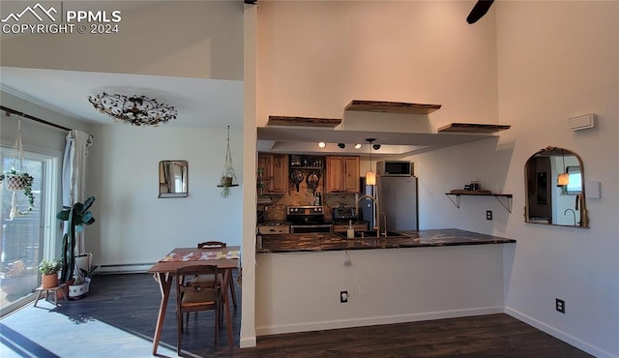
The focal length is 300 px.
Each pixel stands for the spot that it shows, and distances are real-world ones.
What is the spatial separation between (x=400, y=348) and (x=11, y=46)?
4.55 m

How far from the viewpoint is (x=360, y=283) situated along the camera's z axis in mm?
3102

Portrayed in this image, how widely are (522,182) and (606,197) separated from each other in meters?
0.77

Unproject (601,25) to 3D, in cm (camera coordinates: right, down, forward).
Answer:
(241, -127, 245)

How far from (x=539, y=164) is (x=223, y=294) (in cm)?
338

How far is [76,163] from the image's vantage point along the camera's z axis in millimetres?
4336

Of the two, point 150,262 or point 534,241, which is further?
point 150,262

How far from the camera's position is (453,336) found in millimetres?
2885

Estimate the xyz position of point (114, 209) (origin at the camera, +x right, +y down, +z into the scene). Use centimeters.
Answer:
(-328, 51, 499)

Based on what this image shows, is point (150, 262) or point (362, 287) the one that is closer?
point (362, 287)

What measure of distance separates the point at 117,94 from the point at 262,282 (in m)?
2.68

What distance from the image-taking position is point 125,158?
5035 millimetres

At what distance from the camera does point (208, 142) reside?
17.3 feet

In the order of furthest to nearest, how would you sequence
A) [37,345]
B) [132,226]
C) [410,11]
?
[132,226], [410,11], [37,345]

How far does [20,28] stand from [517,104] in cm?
503

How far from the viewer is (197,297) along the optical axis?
9.09 ft

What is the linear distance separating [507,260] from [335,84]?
9.16 feet

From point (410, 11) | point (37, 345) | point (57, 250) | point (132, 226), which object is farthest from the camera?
point (132, 226)

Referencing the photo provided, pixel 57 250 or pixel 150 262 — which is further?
pixel 150 262

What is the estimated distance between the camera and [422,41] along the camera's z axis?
338cm

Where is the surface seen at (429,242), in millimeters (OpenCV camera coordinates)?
(1308, 688, 3221)

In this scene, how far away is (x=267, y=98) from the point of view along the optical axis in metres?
3.07

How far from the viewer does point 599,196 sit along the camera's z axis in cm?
246
